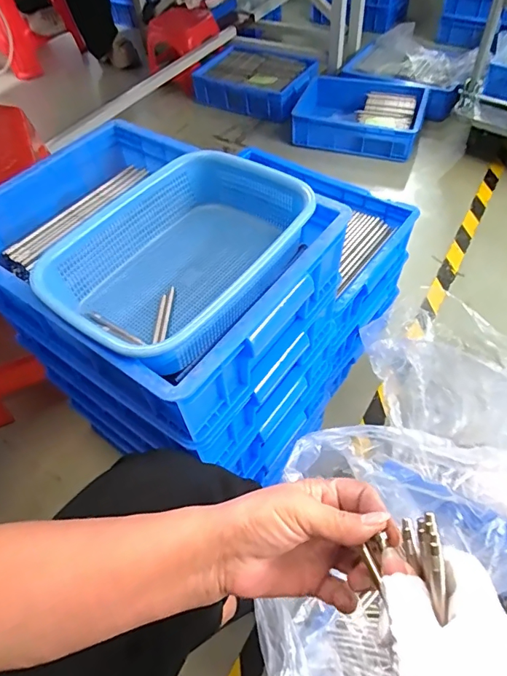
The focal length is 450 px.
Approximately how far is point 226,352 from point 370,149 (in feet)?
4.153

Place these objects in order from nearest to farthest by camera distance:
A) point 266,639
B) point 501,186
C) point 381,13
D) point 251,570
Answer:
point 251,570, point 266,639, point 501,186, point 381,13

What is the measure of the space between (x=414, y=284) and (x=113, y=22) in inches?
90.33

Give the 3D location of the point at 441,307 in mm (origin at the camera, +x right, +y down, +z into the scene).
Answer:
(439, -71, 1042)

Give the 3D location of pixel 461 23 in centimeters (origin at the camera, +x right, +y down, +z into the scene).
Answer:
(87.0, -131.5, 186.2)

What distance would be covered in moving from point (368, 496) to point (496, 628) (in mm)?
99

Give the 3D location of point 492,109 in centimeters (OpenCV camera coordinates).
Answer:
(69.9, -66.7, 130.0)

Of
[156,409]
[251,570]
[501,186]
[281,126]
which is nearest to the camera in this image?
[251,570]

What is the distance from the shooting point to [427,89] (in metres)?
1.487

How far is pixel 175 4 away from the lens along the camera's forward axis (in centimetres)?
186.7

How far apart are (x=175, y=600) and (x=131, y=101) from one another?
65.89 inches

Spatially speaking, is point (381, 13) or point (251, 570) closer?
point (251, 570)

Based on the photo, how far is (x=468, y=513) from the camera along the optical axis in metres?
0.567

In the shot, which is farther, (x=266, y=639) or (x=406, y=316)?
(x=406, y=316)

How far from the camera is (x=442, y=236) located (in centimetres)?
119.7

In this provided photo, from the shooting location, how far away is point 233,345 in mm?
403

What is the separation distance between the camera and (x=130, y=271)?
54.3 centimetres

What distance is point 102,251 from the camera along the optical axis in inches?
20.49

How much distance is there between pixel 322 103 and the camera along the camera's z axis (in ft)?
5.211

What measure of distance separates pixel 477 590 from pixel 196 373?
248mm

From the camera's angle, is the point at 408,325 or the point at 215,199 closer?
the point at 215,199

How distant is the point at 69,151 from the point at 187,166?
0.595 ft

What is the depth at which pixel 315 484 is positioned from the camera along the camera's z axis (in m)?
0.326
